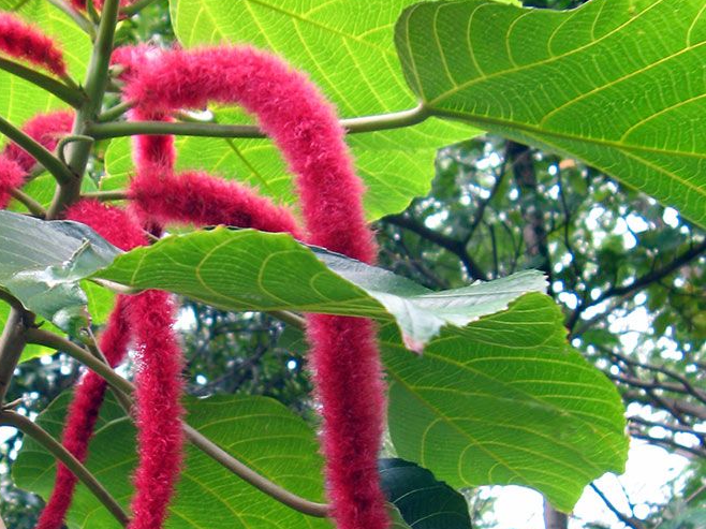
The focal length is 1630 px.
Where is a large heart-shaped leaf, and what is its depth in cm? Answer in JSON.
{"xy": [305, 282], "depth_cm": 69.2}
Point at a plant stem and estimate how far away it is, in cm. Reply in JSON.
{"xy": [252, 131], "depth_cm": 84.7}
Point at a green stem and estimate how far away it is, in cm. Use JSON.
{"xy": [106, 33], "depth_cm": 89.1}
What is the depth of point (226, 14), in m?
1.01
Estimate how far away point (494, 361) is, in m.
0.92
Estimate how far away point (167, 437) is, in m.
0.74
